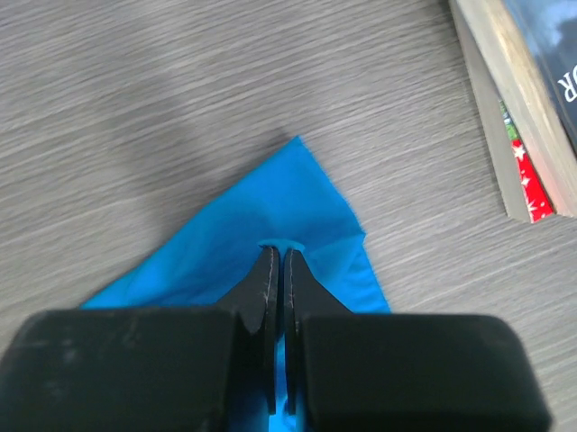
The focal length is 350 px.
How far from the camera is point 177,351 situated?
3.3cm

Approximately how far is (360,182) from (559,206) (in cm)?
11.5

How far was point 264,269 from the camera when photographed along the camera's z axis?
115mm

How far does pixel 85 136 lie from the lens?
188 mm

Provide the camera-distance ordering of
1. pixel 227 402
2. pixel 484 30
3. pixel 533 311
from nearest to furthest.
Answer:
pixel 227 402 → pixel 484 30 → pixel 533 311

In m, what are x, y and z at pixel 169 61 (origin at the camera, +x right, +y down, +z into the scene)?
(-0.064, -0.082, 0.186)

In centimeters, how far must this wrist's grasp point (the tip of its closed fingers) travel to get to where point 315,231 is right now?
5.9

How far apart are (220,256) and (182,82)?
0.10 m

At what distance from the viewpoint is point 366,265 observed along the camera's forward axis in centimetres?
21.5

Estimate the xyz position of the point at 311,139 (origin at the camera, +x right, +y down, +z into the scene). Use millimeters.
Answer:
(12, -44, 203)

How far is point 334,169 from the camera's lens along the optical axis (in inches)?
8.20

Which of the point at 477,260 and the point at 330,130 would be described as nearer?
the point at 330,130

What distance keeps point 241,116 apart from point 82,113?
8.4 cm

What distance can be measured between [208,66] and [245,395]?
17.7 centimetres

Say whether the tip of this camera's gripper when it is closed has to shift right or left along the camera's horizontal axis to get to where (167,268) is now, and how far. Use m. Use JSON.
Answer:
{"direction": "left", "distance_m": 0.066}

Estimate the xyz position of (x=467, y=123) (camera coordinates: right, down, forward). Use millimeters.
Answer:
(108, -56, 214)

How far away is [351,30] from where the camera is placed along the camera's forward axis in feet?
0.64

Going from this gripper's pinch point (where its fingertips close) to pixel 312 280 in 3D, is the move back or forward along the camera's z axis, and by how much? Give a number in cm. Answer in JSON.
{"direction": "back", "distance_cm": 4.4}

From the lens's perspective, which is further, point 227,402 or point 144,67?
point 144,67

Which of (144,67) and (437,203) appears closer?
(144,67)

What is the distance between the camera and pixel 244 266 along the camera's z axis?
0.667 feet

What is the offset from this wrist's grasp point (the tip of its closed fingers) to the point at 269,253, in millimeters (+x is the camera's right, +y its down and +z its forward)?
(-5, -4, -16)

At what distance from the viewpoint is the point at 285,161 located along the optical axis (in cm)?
19.7

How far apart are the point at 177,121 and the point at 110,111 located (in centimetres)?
3.5

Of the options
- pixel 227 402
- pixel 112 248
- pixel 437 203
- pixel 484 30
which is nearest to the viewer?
pixel 227 402

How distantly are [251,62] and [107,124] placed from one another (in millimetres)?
84

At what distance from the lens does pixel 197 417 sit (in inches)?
1.20
